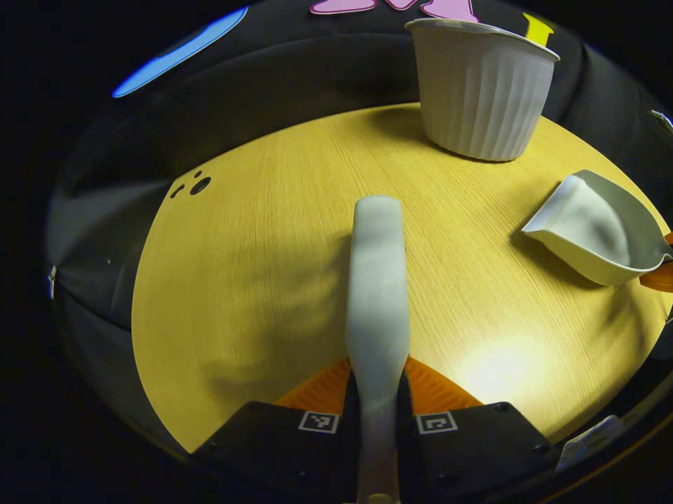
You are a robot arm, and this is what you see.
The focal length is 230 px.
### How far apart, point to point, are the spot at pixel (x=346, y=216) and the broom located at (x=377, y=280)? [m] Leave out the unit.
0.130

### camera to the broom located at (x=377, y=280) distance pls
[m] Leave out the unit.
0.124

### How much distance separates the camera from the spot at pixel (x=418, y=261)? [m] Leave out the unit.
0.191

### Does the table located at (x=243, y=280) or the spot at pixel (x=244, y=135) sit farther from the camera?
spot at pixel (x=244, y=135)

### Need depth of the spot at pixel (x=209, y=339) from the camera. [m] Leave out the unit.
0.195

